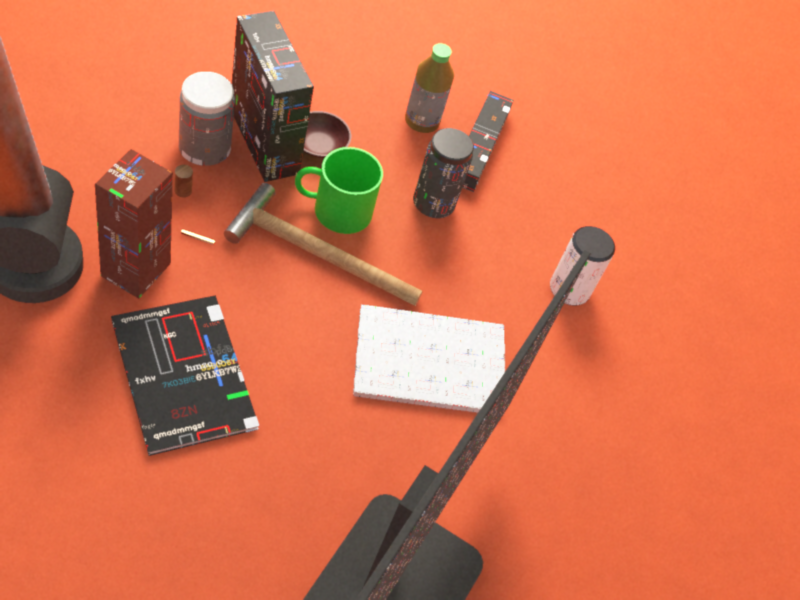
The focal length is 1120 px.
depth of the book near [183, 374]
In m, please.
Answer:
1.52
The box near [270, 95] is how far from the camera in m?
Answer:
1.62
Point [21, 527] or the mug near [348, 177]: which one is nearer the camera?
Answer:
point [21, 527]
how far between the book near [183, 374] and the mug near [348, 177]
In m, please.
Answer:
0.43
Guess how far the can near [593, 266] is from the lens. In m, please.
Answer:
1.64
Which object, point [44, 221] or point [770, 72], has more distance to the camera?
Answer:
point [770, 72]
